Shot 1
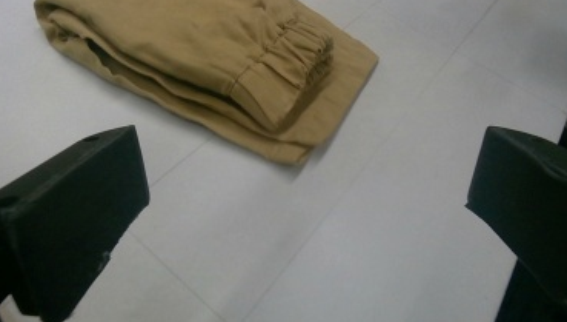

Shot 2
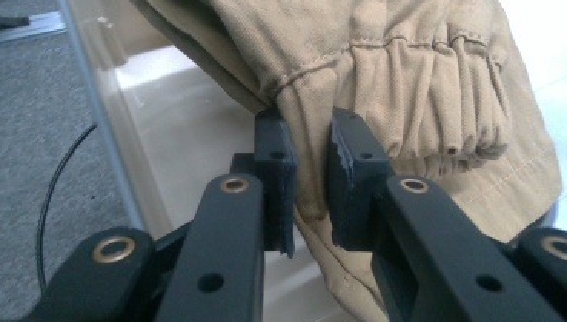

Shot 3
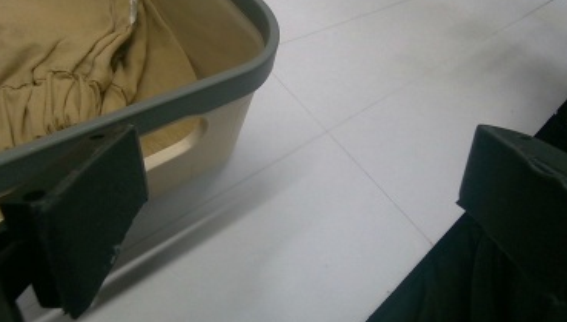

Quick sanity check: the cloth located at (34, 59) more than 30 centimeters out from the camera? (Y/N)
N
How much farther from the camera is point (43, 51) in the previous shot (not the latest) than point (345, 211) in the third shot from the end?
92.6 centimeters
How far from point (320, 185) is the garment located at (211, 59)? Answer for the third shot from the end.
10.9 centimeters
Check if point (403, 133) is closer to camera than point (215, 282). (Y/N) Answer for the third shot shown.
N
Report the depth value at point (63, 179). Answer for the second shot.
94.7 centimeters
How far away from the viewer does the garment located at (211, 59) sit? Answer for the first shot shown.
22.1 centimeters
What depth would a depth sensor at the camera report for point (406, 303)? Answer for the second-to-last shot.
7.1 centimeters
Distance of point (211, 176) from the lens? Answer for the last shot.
20.6 centimeters
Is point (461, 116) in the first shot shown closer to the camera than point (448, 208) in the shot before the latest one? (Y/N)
N
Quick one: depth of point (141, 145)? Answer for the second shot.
23.5 centimeters
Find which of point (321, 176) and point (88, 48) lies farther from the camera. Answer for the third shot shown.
point (321, 176)
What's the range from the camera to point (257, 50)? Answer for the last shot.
16.8 centimeters
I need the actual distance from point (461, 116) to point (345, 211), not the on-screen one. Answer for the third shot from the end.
13.8 centimeters
